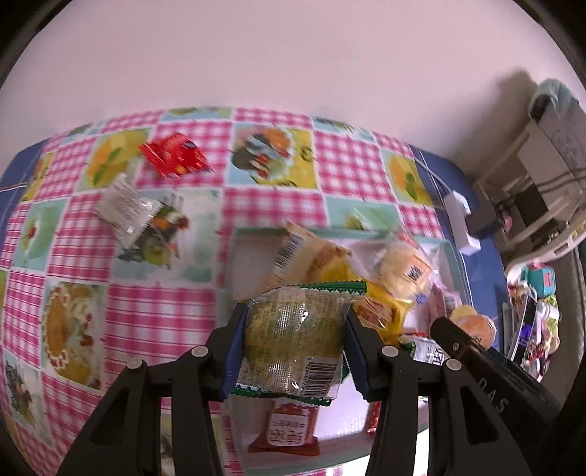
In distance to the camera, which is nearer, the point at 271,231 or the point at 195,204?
the point at 271,231

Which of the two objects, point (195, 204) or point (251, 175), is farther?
point (251, 175)

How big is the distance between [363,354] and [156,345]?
188 millimetres

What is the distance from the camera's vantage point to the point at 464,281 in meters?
0.29

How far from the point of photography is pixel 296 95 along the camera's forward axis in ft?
1.00

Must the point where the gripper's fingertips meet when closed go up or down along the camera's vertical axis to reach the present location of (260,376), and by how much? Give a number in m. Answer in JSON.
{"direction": "down", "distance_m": 0.023}

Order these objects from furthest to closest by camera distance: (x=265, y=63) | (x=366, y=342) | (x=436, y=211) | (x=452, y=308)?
(x=436, y=211), (x=265, y=63), (x=452, y=308), (x=366, y=342)

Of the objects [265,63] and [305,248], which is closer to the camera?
[305,248]

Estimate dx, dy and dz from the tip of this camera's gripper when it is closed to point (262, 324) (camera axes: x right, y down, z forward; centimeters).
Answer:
(-1.3, -0.1, -3.1)

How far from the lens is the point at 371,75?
0.27m

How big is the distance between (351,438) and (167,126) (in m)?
0.47

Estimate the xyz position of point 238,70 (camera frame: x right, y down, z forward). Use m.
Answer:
(-0.082, -0.276, 0.254)

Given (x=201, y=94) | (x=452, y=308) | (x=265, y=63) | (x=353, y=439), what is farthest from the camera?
(x=201, y=94)

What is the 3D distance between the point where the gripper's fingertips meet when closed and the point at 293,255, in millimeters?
56

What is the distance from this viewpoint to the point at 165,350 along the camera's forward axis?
17.0 cm

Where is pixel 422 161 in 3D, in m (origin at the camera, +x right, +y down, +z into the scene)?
(0.277, -0.191, 0.393)

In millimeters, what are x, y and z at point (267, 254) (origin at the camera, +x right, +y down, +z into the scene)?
(-25, 3, 222)

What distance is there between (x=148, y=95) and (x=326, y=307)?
41.4 cm

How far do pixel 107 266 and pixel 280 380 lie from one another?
22.2 cm

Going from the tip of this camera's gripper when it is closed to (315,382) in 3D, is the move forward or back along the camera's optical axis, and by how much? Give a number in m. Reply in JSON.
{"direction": "back", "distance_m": 0.038}

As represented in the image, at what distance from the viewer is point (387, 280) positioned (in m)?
0.22

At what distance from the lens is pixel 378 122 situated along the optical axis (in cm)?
35.6

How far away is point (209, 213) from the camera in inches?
9.39

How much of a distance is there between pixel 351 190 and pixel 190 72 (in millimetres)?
313

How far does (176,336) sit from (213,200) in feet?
0.51

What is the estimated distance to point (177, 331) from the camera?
18.1cm

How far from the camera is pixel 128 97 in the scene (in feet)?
0.79
